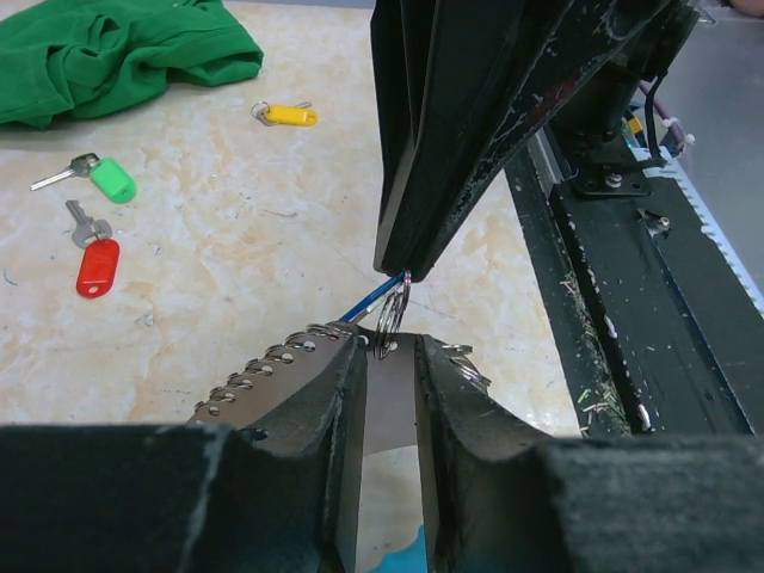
Question: Before grasping the red-capped key at (102, 253), does the gripper need to go left? (Y/N)
Answer: Y

Question: How far is it, along the gripper's heading, from the fingertips to the green-capped key at (112, 179)?
Answer: 209 mm along the approach axis.

Question: How far left or right of the fingertips is the green-capped key at (112, 179)?
Answer: That's 215 mm left.

Question: Where does the green cloth at (86, 59) sit laterally compared with the fingertips?
Answer: Approximately 241 mm left.

